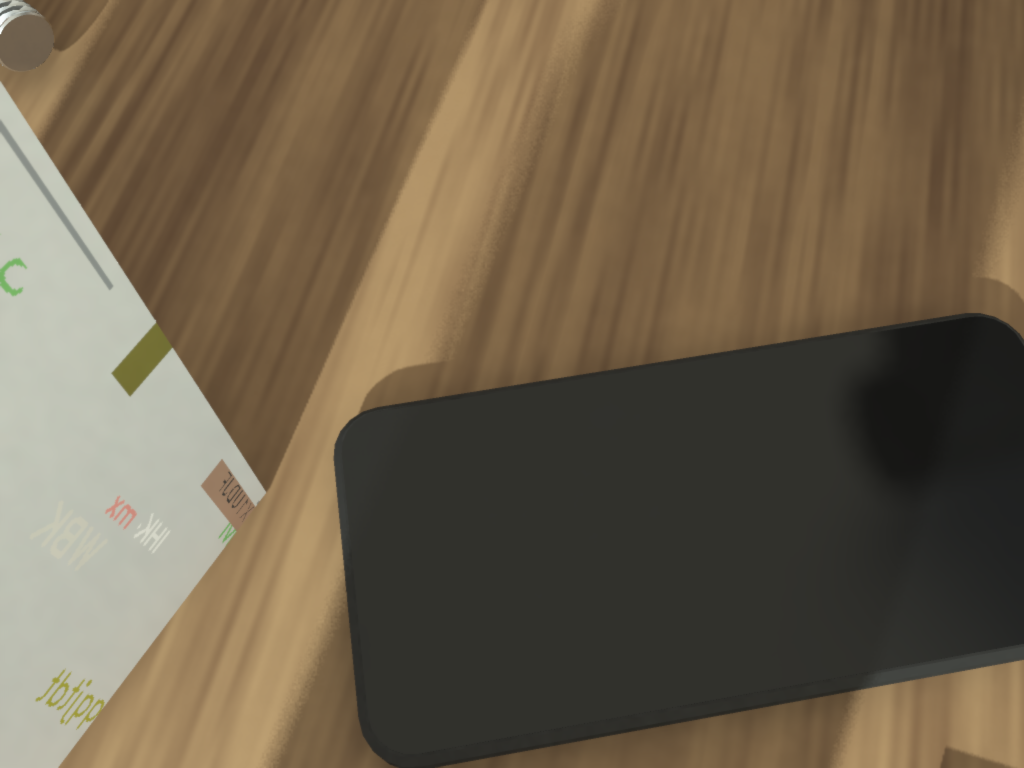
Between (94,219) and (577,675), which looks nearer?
(577,675)

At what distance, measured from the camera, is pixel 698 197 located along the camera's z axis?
0.25 meters

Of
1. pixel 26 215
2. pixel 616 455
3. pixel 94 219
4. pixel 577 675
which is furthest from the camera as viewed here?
pixel 94 219

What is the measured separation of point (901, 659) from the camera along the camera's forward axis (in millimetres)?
187

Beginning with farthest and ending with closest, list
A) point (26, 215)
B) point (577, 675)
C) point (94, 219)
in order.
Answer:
point (94, 219)
point (577, 675)
point (26, 215)

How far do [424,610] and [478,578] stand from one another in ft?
0.04

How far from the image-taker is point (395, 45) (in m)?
0.27

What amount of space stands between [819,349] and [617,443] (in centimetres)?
5.0

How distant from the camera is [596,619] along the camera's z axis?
0.19 m

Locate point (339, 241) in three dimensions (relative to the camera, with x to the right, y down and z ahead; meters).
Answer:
(-0.042, -0.035, 0.243)

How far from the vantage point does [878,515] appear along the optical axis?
0.20m

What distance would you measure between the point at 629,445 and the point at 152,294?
118 millimetres

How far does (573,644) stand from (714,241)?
0.10m

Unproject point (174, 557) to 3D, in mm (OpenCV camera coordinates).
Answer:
(-64, 33, 190)

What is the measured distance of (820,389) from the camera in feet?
0.70

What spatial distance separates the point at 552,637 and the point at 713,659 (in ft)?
0.10

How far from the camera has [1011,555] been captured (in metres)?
0.20

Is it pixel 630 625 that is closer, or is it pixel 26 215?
pixel 26 215

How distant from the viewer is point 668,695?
0.18m

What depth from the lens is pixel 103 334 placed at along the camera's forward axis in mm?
141

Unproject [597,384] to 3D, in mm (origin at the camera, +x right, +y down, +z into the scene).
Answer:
(18, 0, 215)

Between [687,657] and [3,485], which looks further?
[687,657]

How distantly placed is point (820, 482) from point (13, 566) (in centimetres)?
14.7
